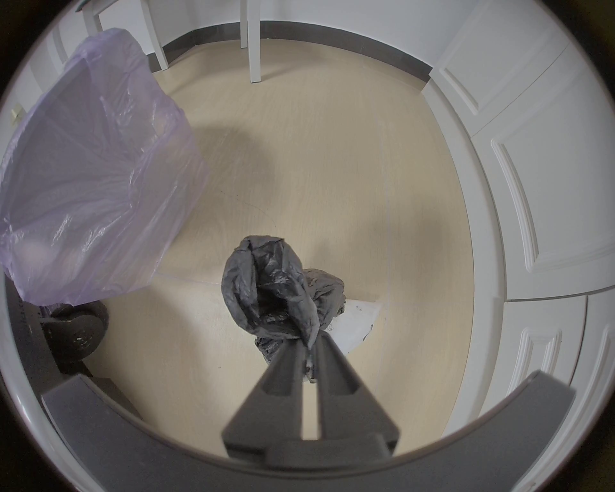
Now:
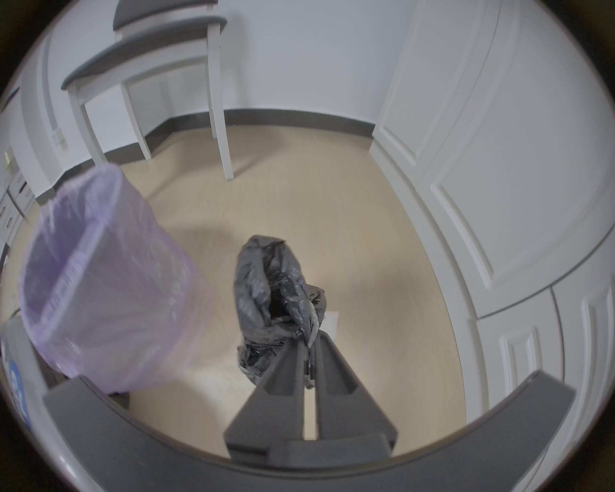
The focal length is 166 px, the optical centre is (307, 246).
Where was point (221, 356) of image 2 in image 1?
[212, 272]
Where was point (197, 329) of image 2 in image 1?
[189, 237]
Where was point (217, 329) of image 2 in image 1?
[213, 238]
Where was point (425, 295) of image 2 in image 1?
[458, 257]
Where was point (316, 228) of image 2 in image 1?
[354, 145]
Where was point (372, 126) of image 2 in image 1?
[429, 68]
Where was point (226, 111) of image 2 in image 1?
[262, 22]
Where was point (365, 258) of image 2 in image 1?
[405, 193]
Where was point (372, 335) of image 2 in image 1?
[396, 283]
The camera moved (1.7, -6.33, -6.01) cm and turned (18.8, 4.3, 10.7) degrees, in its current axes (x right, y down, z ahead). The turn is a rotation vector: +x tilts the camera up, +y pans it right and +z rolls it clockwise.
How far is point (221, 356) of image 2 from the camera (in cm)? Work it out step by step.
In image 1: (212, 272)
Lens distortion: too large to triangulate
Depth ≈ 23.4 cm
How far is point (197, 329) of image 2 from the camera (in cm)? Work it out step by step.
In image 1: (189, 237)
Lens distortion: too large to triangulate
Depth ≈ 24.9 cm
